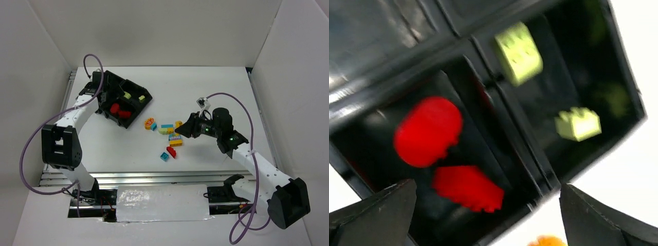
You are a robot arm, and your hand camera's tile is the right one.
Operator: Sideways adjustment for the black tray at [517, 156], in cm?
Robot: 2.2 centimeters to the right to line up with the black tray at [517, 156].
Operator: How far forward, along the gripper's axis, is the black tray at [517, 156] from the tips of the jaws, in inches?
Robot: Something like 2.2 inches.
